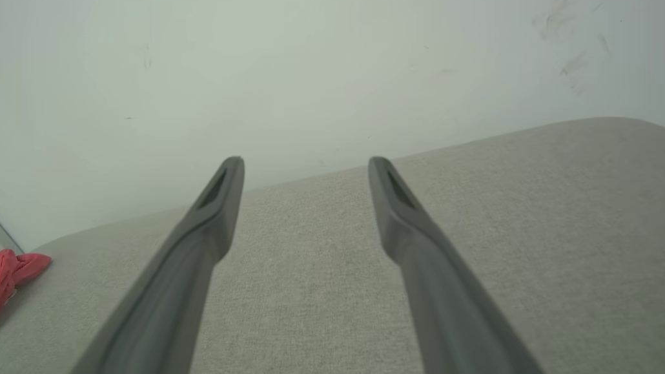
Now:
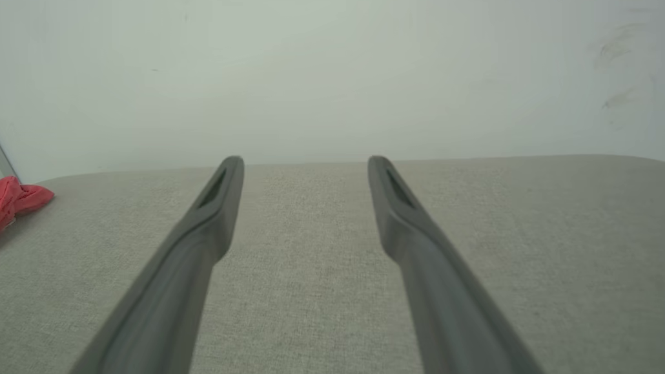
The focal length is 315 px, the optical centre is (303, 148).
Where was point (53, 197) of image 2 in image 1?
[50, 262]
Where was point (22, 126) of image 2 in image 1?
[13, 195]
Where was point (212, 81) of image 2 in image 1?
[186, 118]
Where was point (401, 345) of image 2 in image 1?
[383, 348]
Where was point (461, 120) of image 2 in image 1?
[429, 112]
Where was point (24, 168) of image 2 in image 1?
[23, 237]
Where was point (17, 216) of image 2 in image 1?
[17, 287]
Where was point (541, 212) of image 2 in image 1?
[506, 193]
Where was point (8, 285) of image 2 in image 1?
[16, 358]
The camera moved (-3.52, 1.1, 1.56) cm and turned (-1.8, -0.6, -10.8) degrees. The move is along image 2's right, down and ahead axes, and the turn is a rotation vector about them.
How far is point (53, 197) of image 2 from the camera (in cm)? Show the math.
Same point in image 1: (50, 262)
Lens distortion: too large to triangulate
Depth ≈ 51.7 cm
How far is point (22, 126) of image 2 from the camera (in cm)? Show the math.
Same point in image 1: (13, 195)
Lens distortion: too large to triangulate
Depth ≈ 84.0 cm
